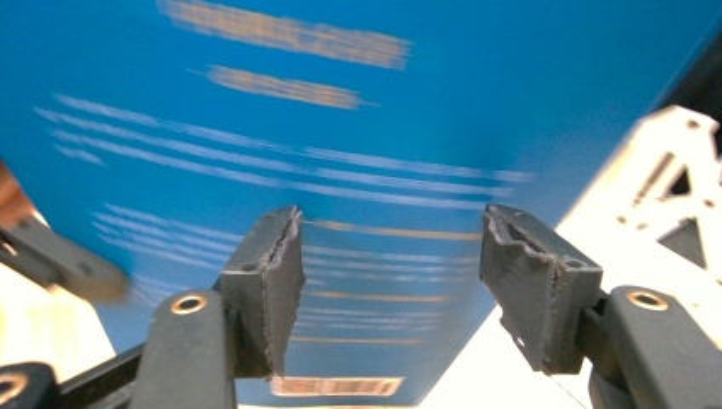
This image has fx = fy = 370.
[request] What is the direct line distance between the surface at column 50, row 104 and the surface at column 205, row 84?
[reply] ~50 mm
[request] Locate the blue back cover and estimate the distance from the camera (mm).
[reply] column 341, row 103, 78 mm
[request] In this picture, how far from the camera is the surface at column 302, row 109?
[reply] ~85 mm
